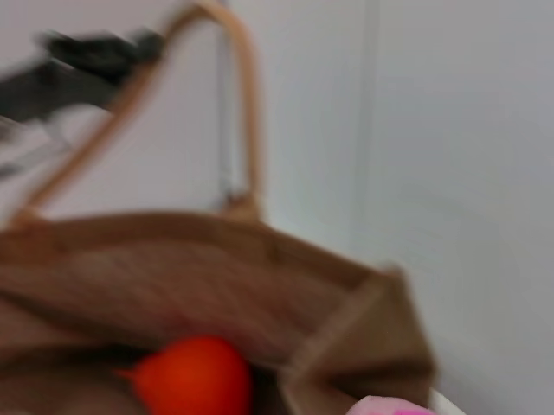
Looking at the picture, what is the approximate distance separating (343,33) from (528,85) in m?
0.221

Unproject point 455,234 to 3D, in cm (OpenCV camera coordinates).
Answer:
(15.1, 2.3, 46.0)

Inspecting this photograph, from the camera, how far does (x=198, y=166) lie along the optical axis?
34.01 inches

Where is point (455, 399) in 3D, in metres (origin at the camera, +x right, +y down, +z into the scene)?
(0.164, 0.181, 0.503)

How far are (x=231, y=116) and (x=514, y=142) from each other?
1.663 ft

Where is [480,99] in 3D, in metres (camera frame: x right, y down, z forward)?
(0.155, -0.085, 0.413)

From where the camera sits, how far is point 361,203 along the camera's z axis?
0.570 metres

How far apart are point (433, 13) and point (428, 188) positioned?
149mm

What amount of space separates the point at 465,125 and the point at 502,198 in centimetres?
6.6

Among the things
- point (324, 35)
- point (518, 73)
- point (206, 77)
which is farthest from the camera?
point (206, 77)

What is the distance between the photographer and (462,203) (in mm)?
447

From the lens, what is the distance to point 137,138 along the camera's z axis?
0.794 metres

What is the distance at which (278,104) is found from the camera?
69.0 centimetres

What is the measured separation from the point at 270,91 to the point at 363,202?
8.98 inches

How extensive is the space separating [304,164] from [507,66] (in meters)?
0.318

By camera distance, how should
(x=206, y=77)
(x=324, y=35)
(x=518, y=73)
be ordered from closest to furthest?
1. (x=518, y=73)
2. (x=324, y=35)
3. (x=206, y=77)

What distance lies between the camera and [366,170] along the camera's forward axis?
1.812 ft

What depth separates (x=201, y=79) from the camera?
788mm

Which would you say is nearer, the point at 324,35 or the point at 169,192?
the point at 324,35

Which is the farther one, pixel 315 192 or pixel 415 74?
pixel 315 192

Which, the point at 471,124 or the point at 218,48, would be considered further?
the point at 218,48

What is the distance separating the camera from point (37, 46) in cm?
65.8

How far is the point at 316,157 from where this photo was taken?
64.0 centimetres
